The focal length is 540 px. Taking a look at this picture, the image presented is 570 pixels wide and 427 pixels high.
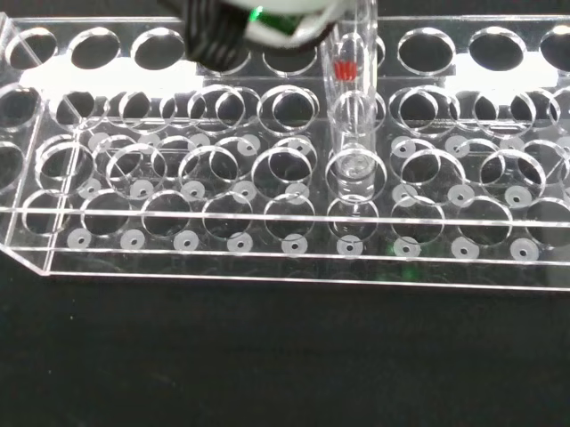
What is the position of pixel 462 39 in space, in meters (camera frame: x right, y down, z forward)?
(0.061, -0.061, 0.192)

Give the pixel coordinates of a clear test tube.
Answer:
(353, 116)

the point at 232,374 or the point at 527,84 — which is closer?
the point at 527,84

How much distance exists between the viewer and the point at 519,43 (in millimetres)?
191

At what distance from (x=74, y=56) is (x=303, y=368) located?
14.8cm

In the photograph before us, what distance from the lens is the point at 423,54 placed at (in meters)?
0.200

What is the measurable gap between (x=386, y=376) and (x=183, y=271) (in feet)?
0.312

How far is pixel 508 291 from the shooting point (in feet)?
0.735

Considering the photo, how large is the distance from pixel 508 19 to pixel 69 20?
15.9cm

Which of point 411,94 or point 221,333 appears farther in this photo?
point 221,333

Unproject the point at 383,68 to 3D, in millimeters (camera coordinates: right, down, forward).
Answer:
(34, -52, 192)

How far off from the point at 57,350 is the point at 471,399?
0.167 m

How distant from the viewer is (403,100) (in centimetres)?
19.1

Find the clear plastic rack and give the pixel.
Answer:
[222, 253]

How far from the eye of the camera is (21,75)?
200mm

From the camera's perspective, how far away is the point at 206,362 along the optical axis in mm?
221

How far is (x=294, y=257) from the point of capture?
0.234 metres

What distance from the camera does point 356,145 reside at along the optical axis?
0.597 feet
